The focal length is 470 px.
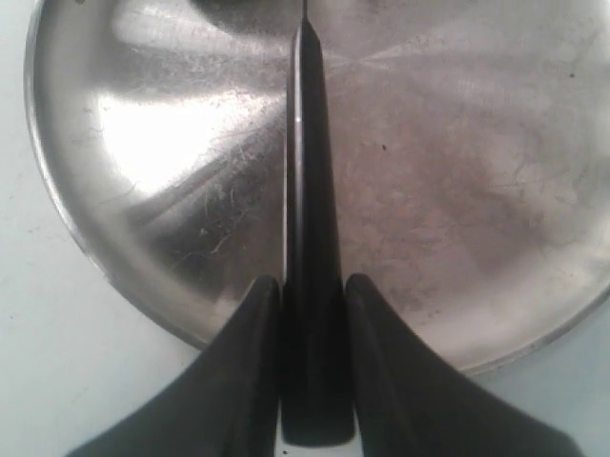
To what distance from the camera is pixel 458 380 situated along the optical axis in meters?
0.073

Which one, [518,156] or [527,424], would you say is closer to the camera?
[527,424]

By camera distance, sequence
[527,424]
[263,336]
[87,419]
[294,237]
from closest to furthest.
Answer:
1. [527,424]
2. [263,336]
3. [294,237]
4. [87,419]

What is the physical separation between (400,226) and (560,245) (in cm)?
6.0

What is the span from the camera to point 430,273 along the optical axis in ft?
0.582

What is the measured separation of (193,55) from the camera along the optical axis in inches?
7.88

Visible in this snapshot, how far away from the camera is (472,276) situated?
0.177 meters

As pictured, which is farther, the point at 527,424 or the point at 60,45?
the point at 60,45

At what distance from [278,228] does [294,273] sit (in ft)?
0.207

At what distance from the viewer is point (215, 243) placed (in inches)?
7.09

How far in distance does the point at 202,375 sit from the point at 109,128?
14.3 centimetres

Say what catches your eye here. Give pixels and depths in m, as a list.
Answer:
- knife (307, 190): 0.132 m

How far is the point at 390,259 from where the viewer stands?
0.586 feet

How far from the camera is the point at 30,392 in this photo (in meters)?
0.167

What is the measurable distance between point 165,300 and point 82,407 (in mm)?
46

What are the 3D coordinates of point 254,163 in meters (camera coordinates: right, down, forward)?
(-0.020, -0.019, 0.188)

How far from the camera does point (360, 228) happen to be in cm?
18.2

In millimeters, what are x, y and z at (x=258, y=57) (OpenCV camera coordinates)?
(-19, -65, 200)
